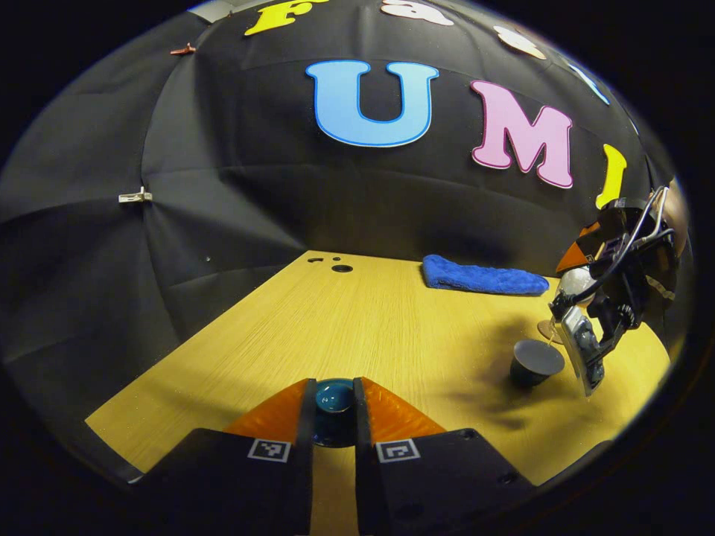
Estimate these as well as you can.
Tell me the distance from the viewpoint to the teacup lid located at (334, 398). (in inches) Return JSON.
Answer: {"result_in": 4.7}
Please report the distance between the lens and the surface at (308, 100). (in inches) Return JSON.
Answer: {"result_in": 18.9}
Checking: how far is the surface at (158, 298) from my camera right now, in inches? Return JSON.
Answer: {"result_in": 19.1}
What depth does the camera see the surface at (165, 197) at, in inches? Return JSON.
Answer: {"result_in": 19.4}
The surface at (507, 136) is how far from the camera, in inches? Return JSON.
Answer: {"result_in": 18.3}
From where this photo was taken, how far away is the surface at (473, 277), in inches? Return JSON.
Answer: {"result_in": 24.2}
